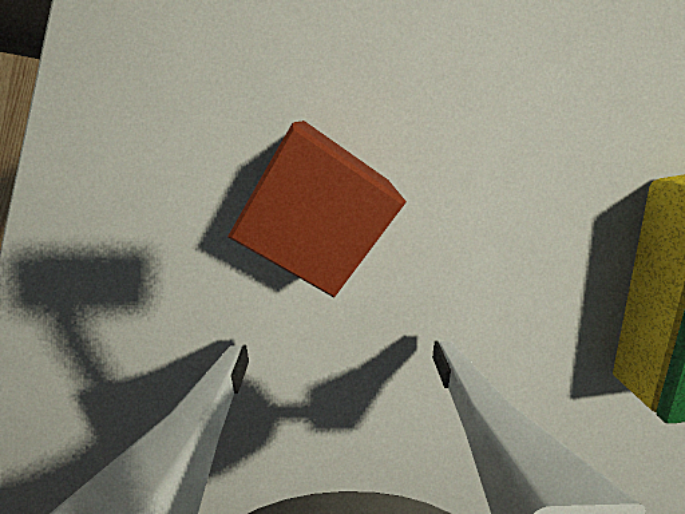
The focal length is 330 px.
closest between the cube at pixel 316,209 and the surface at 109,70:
the cube at pixel 316,209
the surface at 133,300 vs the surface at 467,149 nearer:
the surface at 467,149
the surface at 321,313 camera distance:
17.4 centimetres
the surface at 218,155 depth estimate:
14.2 centimetres
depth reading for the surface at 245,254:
16.0 centimetres
